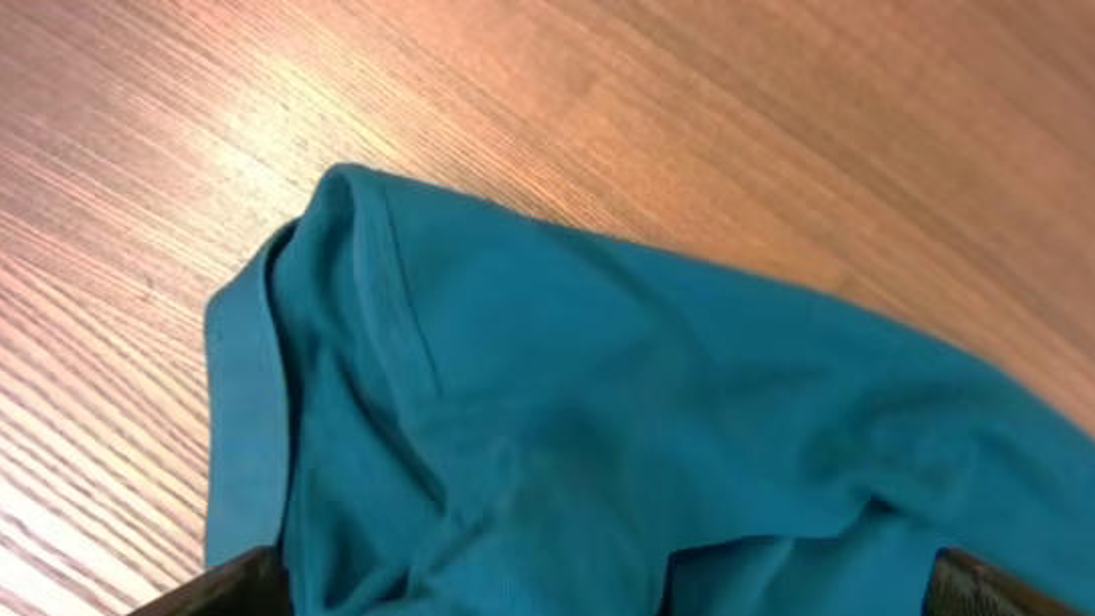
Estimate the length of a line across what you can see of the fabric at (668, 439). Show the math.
Physical size ≈ 43.5 cm
Endpoints: (212, 436), (1093, 443)
Apparent size = √((1093 - 212)² + (443 - 436)²) = 881 px
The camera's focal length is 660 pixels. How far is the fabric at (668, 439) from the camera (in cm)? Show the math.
Depth = focal length · physical size / apparent size = 660 · 43.5 / 881 = 32.6 cm
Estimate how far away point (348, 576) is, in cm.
26.6
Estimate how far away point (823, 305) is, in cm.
32.7
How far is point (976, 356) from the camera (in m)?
0.351
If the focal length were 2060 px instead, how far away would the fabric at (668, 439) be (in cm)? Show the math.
Depth = focal length · physical size / apparent size = 2060 · 43.5 / 881 = 101.7 cm
